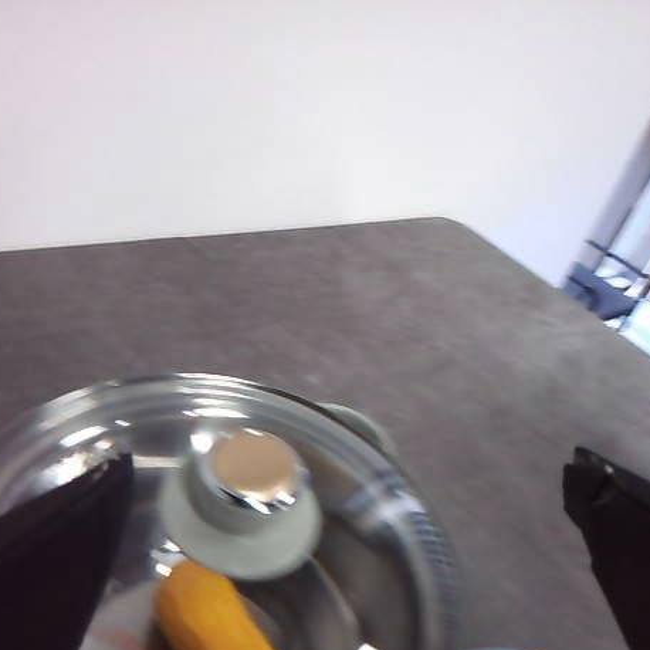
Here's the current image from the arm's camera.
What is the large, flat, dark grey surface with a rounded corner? A tabletop
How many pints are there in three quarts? Six pints
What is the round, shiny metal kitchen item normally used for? Cooking or holding food
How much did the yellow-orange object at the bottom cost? Can't tell from the photo
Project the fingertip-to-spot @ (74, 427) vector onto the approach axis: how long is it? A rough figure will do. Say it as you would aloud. nineteen centimetres
